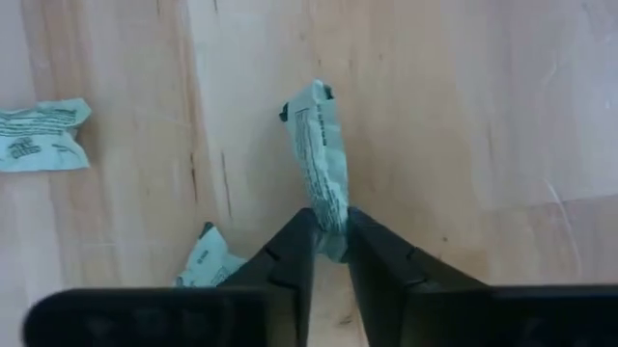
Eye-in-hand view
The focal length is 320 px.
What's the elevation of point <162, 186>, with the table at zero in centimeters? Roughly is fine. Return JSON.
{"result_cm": 0}

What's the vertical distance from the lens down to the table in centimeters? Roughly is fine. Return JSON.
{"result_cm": 11}

